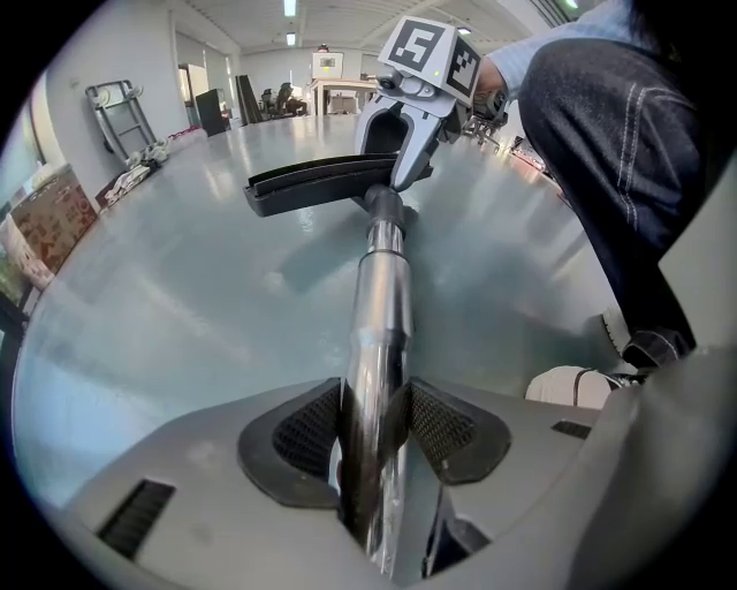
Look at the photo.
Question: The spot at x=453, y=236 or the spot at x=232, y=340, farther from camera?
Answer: the spot at x=453, y=236

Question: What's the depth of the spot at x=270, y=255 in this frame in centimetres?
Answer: 18.1 cm

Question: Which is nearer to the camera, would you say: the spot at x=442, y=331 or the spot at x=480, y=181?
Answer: the spot at x=442, y=331

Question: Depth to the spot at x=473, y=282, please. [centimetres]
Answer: 19.2 cm

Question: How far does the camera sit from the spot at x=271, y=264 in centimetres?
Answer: 17.4 cm

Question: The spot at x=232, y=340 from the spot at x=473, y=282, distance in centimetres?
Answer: 26.4 cm

